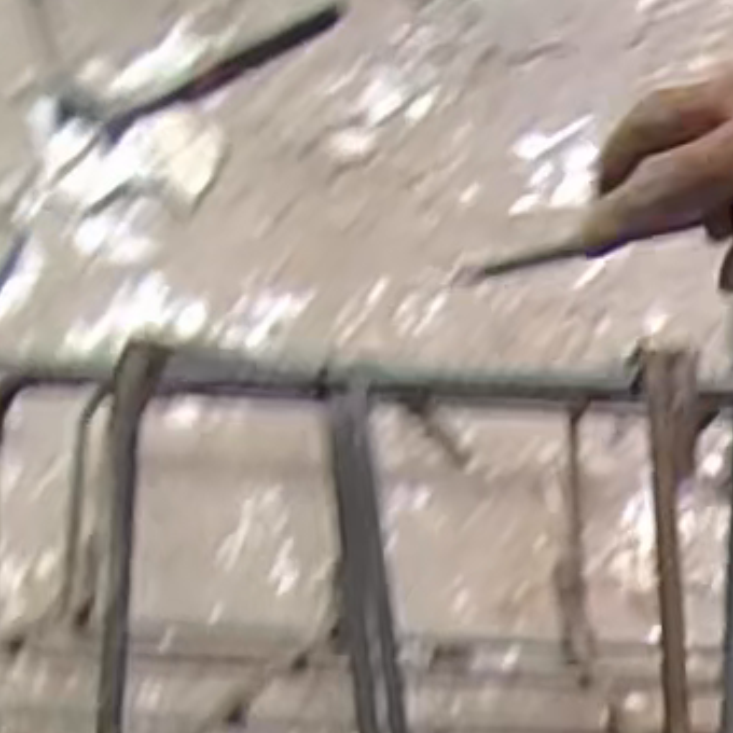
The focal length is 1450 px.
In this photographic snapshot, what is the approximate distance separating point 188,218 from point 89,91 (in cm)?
12.2

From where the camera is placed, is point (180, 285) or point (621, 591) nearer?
point (621, 591)

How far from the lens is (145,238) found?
1024 mm

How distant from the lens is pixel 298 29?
42.66 inches

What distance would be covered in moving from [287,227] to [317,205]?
2.7cm

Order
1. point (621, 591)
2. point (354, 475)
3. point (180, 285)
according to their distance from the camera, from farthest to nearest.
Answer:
point (180, 285)
point (621, 591)
point (354, 475)

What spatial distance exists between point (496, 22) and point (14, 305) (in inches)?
15.77

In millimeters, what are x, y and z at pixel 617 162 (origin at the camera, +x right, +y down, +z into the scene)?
(86, -69, 495)

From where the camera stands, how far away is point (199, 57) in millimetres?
1066

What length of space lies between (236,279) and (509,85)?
0.245 m

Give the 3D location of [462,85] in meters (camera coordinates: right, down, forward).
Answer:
(0.070, -0.202, 1.059)

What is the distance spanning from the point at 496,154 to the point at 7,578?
445 mm

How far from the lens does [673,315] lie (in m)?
0.971

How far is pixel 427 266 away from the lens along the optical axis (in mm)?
996

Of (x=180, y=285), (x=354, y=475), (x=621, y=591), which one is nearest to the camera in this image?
(x=354, y=475)

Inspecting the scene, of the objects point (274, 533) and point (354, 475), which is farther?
point (274, 533)

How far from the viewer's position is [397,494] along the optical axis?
37.32 inches

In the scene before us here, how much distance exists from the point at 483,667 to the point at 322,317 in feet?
0.884

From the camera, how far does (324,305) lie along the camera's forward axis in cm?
100.5

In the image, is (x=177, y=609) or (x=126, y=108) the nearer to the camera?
(x=177, y=609)

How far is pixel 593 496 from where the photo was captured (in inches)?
37.11

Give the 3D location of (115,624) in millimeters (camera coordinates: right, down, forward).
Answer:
(-76, 78, 439)

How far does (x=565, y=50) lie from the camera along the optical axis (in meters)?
1.066
